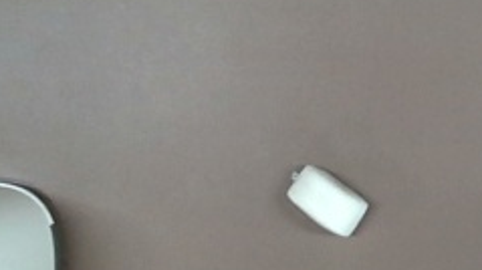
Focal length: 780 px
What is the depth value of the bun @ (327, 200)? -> Depth: 64.2 centimeters.
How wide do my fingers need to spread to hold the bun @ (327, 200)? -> I'd say 4.2 centimeters.
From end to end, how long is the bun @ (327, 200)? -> My estimate is 7.1 centimeters.
